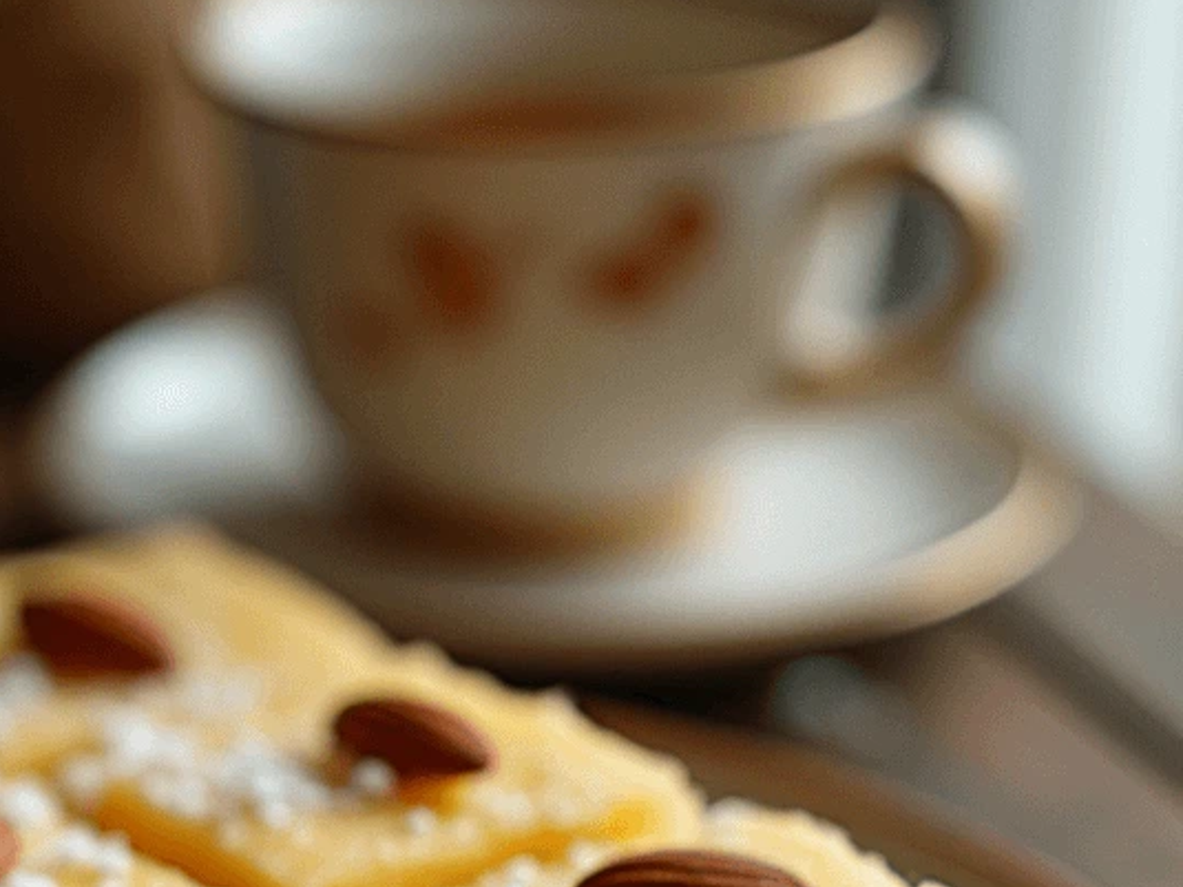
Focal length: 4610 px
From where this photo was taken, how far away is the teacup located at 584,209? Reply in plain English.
From the lens, the teacup located at 584,209 is about 56.3 cm away.
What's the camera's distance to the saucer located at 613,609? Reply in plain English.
The image puts the saucer located at 613,609 at a depth of 57.5 cm.
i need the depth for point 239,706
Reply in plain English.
In camera coordinates, point 239,706 has a depth of 51.2 cm.
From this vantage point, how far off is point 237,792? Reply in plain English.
As far as I can tell, point 237,792 is 49.2 cm from the camera.
